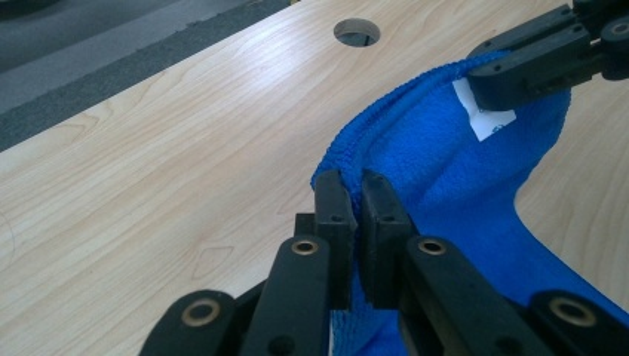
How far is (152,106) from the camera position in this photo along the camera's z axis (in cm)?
28.0

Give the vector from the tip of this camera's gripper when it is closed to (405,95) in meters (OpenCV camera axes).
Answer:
(0.024, -0.038, 0.004)

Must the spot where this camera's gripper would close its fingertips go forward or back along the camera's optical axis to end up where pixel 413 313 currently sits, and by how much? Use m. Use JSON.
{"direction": "back", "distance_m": 0.047}

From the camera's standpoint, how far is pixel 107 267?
0.206 meters

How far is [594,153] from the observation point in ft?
0.849

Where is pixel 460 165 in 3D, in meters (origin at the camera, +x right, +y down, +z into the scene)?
(0.066, -0.006, 0.146)

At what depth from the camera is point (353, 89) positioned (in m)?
0.293

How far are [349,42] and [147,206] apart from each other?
0.248 m

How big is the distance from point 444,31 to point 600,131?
171 millimetres

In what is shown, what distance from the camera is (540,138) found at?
0.518 ft

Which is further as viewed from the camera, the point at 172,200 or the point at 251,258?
the point at 172,200

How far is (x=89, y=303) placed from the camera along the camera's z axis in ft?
0.637

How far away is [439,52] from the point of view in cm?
32.3

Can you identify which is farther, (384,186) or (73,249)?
(73,249)

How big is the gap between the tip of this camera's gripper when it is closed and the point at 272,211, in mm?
123

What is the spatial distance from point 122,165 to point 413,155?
0.748ft

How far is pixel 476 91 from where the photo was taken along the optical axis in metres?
0.130

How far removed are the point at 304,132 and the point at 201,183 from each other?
0.091m

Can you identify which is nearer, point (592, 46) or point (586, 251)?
point (592, 46)

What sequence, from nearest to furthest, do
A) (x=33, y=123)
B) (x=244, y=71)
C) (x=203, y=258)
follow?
(x=203, y=258)
(x=244, y=71)
(x=33, y=123)

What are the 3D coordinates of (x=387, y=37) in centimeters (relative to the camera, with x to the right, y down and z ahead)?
(7.6, -14.6, 33.4)

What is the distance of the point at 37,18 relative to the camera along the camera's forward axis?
1.291 m

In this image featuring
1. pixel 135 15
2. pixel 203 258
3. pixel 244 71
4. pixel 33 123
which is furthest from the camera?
pixel 135 15

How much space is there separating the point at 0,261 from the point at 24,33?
1.515 meters

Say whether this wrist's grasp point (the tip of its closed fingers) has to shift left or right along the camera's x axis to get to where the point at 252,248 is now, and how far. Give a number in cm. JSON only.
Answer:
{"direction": "left", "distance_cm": 5.1}

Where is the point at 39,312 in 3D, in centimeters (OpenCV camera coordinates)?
(-16.5, 8.0, 19.1)

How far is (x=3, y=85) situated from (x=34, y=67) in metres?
0.111
